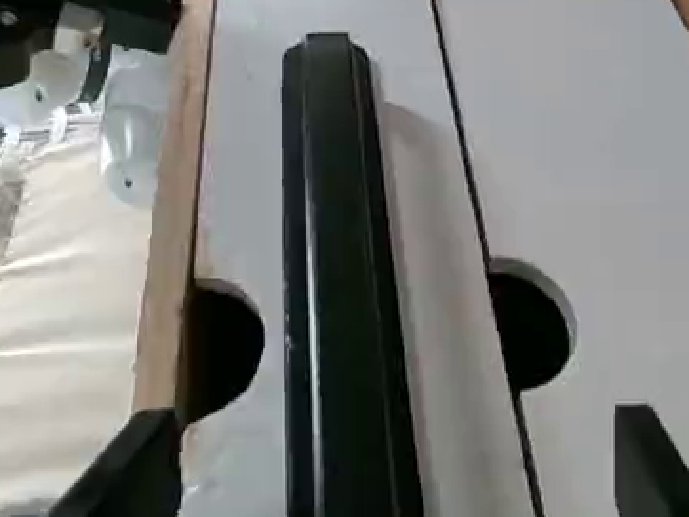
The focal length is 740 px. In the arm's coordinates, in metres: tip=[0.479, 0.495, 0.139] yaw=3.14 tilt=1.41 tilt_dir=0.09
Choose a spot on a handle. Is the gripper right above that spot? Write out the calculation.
Handle: pixel (347, 320)
Where the gripper would land: (401, 409)
Offset right in the picture ≈ -0.012 m
Offset up in the picture ≈ 0.015 m
Picture right, in the arm's axes = (cos(yaw), sin(yaw)) = (cos(3.14), sin(3.14)) = (-1.000, 0.002)
Picture up, in the arm's axes = (-sin(yaw), cos(yaw)) = (-0.002, -1.000)
Move = offset right * picture right + offset up * picture up = -0.012 * (-1.000, 0.002) + 0.015 * (-0.002, -1.000) = (0.012, -0.015) m
New position = tip + move = (0.479, 0.495) + (0.012, -0.015) = (0.491, 0.480) m
Length of the move = sqrt(0.012^2 + (-0.015)^2) = 0.019 m
Lined up (within 0.02 m)? 0.019 < 0.02, so yes
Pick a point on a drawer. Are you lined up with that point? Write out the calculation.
Drawer: pixel (250, 208)
Where the gripper would land: (401, 409)
Offset right in the picture ≈ -0.075 m
Offset up in the picture ≈ 0.024 m
Picture right, in the arm's axes = (cos(yaw), sin(yaw)) = (cos(3.14), sin(3.14)) = (-1.000, 0.002)
Picture up, in the arm's axes = (-sin(yaw), cos(yaw)) = (-0.002, -1.000)
Move = offset right * picture right + offset up * picture up = -0.075 * (-1.000, 0.002) + 0.024 * (-0.002, -1.000) = (0.075, -0.024) m
New position = tip + move = (0.479, 0.495) + (0.075, -0.024) = (0.554, 0.471) m
Length of the move = sqrt(0.075^2 + (-0.024)^2) = 0.079 m
Lined up (within 0.02 m)? 0.079 >= 0.02, so no
